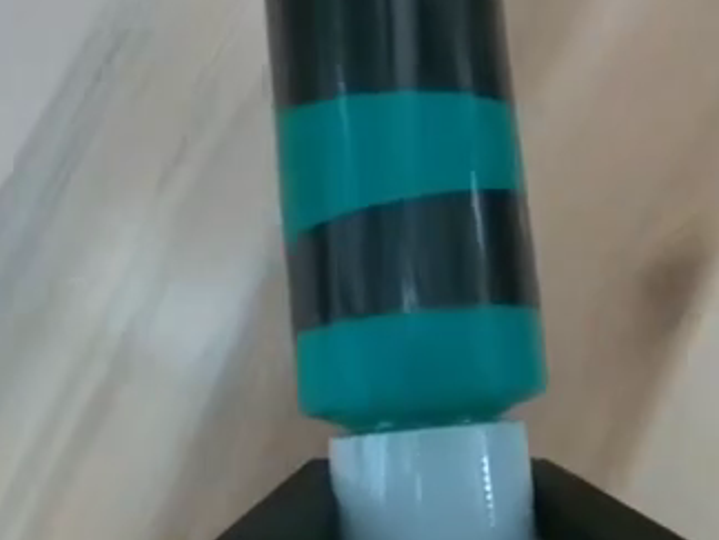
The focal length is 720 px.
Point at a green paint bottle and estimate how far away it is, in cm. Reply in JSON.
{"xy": [404, 181], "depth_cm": 8.5}
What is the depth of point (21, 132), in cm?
13.5
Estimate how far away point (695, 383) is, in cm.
13.9
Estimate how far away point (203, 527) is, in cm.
13.1
